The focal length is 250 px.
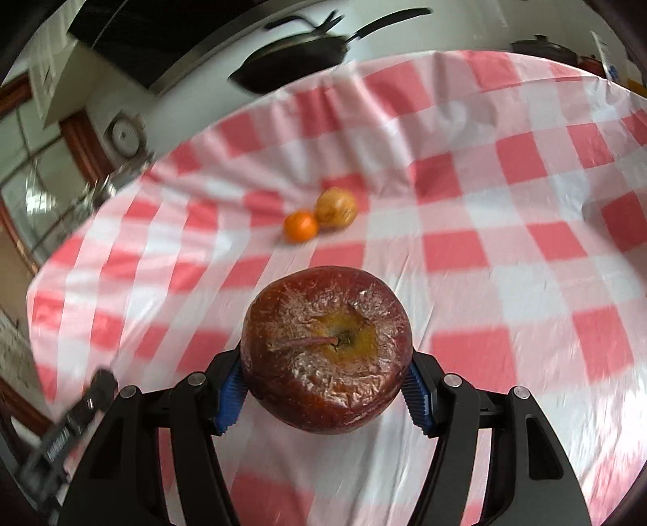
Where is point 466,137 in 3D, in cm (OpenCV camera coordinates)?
(15.2, -14.2, 21.0)

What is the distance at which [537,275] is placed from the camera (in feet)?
0.480

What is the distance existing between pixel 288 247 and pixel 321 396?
0.785 feet

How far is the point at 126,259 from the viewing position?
0.910ft

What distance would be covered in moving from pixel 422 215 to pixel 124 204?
448 millimetres

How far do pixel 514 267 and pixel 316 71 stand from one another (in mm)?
530

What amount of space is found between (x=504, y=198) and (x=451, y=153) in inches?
3.07

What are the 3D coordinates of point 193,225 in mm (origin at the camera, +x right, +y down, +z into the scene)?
(-204, -68, 347)

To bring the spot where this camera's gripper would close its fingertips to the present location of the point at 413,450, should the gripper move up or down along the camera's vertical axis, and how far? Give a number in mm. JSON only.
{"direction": "down", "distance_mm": 62}

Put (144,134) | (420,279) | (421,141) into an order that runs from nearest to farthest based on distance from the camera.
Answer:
(420,279), (421,141), (144,134)

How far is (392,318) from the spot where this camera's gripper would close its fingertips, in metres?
0.054

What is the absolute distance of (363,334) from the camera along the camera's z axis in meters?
0.078

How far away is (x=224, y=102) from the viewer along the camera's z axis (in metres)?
0.762

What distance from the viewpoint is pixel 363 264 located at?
230mm

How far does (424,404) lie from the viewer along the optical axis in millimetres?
66

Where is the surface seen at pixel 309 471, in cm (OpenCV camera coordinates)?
(-0.9, 11.8, 10.9)

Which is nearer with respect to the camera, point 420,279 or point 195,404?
point 195,404

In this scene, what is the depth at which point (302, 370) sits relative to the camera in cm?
7.1

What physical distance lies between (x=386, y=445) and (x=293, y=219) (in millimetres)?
235

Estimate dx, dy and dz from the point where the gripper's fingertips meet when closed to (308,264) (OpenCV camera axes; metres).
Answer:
(-0.018, -0.041, 0.129)

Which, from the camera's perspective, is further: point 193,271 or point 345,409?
point 193,271

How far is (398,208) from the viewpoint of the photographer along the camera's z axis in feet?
0.913

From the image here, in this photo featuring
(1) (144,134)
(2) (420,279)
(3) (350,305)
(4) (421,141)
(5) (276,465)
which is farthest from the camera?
(1) (144,134)

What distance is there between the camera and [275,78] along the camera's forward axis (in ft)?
1.398

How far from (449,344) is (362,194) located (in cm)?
21.2

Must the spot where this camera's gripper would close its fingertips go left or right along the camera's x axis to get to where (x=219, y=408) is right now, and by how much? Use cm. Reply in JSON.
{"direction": "left", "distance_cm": 3.4}
